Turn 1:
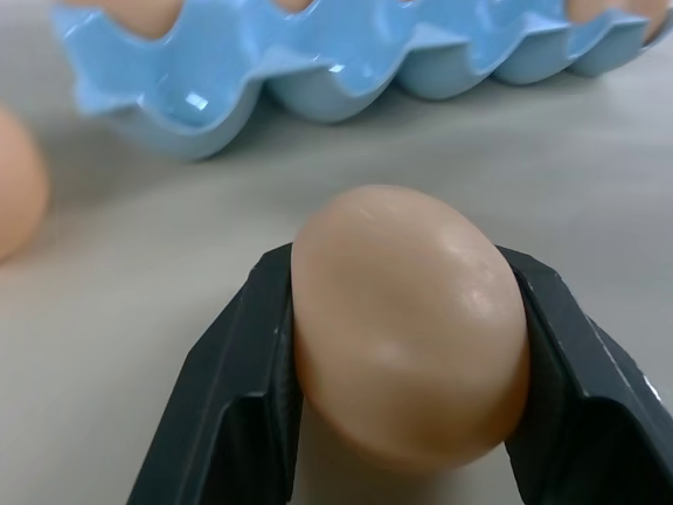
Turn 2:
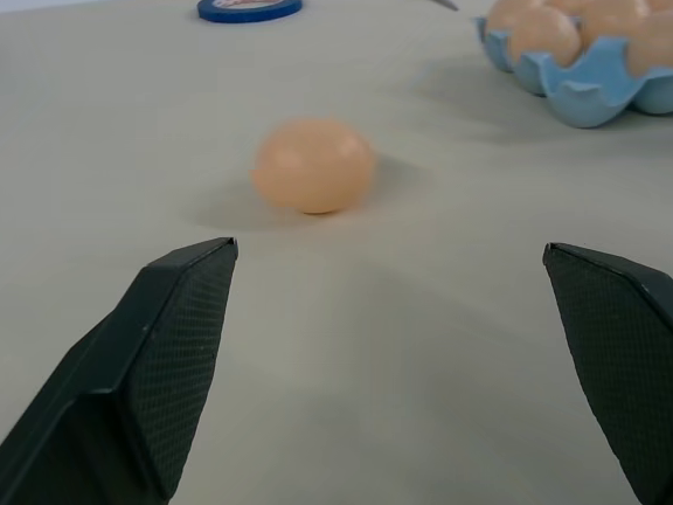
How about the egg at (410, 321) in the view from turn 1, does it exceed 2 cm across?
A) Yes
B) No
A) Yes
